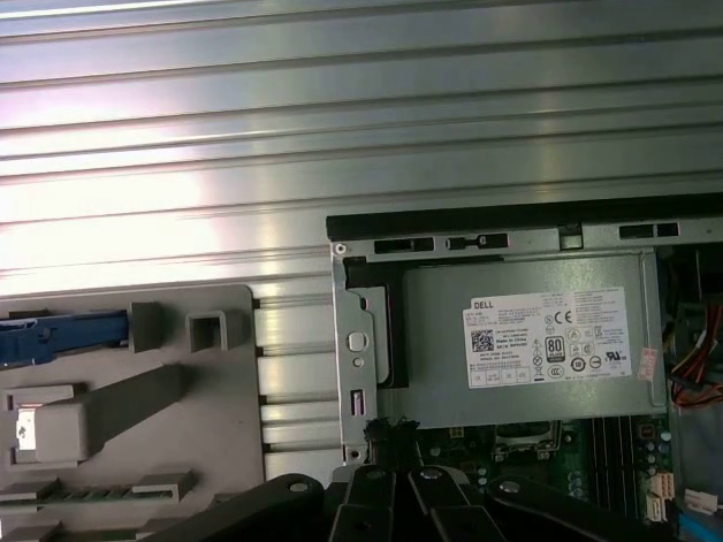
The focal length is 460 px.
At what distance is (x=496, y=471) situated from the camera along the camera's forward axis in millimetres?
348

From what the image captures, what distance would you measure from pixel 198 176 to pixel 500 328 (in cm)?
27.9

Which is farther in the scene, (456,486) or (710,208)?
(710,208)

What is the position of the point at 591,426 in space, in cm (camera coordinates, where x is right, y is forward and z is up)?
(17.7, 34.7, -12.0)

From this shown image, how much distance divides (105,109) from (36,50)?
7.9 cm

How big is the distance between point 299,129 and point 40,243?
0.237 metres

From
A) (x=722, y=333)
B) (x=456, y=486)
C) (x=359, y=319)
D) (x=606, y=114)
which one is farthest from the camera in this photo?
(x=606, y=114)

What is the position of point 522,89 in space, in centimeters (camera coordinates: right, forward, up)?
(13.2, 37.6, 15.0)

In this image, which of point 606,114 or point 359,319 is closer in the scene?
point 359,319

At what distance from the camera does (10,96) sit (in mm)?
381

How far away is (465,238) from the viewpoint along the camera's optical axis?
0.675 ft

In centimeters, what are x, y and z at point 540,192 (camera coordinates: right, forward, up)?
(14.6, 37.3, 6.4)

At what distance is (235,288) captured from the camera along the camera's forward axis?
0.369 m

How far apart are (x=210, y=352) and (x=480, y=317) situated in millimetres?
239

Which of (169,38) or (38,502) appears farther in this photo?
(169,38)

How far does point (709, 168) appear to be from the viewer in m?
0.373

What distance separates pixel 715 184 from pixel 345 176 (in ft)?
0.997

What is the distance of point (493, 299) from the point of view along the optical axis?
21.4cm

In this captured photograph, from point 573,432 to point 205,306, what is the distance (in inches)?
12.10

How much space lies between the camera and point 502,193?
0.373 m

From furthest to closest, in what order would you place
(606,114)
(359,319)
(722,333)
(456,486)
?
(606,114) → (722,333) → (359,319) → (456,486)

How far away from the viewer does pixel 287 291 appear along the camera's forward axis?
0.373 m

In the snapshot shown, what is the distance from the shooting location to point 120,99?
1.247 feet
